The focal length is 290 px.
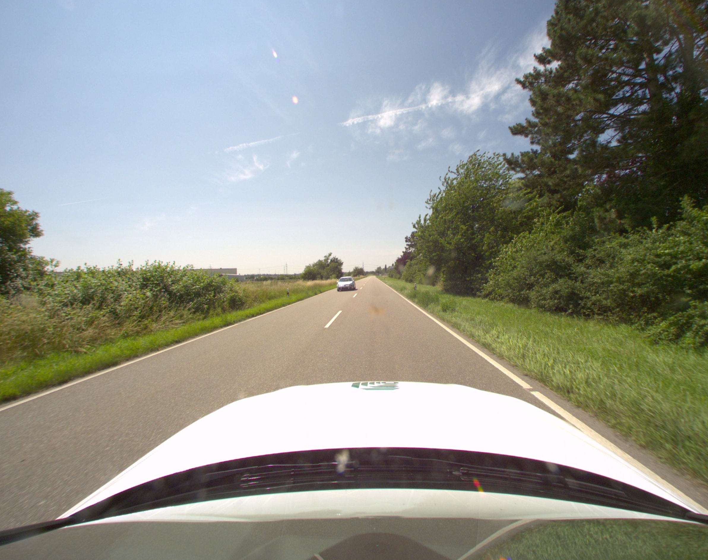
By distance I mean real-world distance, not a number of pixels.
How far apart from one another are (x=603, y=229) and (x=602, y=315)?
3303mm

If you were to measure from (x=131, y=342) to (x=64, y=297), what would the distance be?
407 centimetres

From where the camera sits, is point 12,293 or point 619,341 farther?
point 12,293

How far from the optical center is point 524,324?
8.02 m

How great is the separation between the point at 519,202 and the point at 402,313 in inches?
542

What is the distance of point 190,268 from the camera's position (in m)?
14.6

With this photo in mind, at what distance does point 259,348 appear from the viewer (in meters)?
6.57

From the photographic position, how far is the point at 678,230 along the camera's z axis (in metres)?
6.52

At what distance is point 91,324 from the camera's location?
26.5 feet

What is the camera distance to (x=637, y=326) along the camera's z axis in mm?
6578

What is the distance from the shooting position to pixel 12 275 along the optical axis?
10.2 m

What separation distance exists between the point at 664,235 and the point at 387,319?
7.79m

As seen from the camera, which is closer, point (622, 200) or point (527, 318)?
point (527, 318)

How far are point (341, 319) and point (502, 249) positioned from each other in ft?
37.6

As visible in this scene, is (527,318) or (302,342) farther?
(527,318)

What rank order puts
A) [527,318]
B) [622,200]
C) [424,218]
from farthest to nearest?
[424,218]
[622,200]
[527,318]

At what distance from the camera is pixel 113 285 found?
10.6 metres

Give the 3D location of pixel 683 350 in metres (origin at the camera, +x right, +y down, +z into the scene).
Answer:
(6.13, 1.28, 5.01)

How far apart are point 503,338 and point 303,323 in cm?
609

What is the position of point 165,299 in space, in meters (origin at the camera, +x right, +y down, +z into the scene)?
(-6.91, 0.69, 11.10)

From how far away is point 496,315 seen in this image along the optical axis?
385 inches

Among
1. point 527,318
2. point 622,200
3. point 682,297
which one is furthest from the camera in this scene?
point 622,200

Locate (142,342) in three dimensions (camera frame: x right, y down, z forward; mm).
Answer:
(-5165, 1504, 7477)
